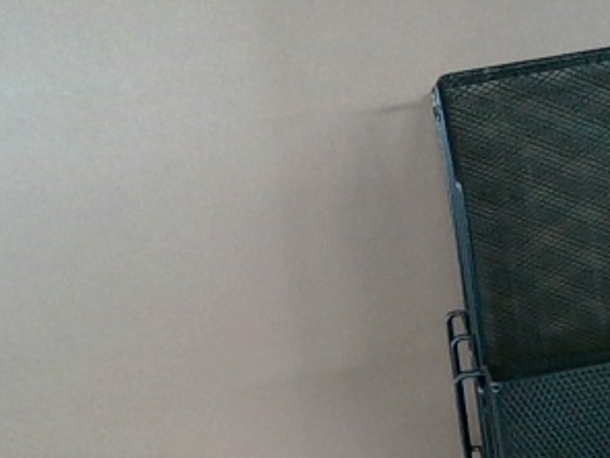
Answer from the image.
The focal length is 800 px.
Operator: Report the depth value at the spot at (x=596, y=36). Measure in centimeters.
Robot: I'd say 47 cm.
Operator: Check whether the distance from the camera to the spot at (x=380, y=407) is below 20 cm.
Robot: no
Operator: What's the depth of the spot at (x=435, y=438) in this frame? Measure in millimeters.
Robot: Around 496 mm.
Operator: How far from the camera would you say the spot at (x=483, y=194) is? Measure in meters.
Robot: Estimated at 0.48 m.
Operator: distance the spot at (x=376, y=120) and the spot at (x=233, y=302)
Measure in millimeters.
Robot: Looks like 140 mm.
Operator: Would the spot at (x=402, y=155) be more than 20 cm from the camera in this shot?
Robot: yes
